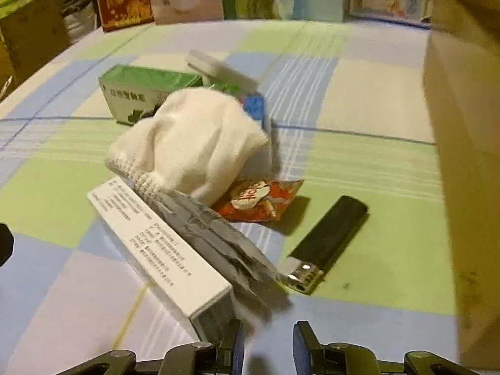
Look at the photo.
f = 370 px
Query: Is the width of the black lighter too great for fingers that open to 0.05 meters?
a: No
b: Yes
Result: a
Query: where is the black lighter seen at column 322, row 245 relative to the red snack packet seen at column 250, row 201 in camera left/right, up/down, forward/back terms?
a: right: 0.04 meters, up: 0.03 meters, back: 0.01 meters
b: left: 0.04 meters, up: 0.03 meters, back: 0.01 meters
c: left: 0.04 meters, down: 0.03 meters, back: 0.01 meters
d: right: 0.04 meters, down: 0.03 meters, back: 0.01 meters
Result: d
